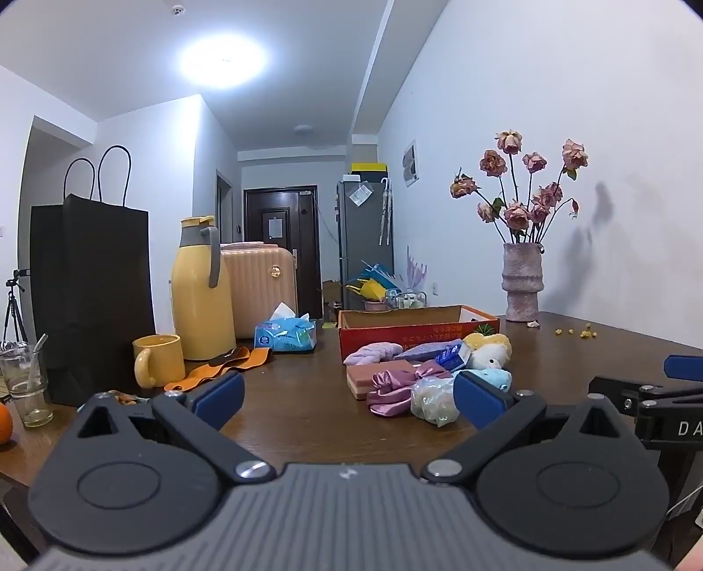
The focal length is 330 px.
is the yellow mug @ (158, 360) further away than 50 inches from cam
True or false?
false
is the lilac cloth @ (374, 352) further away than 9 inches from cam
True or false?
true
is point (293, 482) further away than 1 inch from cam
True or false?
true
is point (353, 299) further away than 70 inches from cam
True or false?
true
is the yellow jug @ (202, 290) further away than 60 inches from cam
True or false?
false
is the tissue pack @ (286, 336) further away than 60 inches from cam
True or false?
false
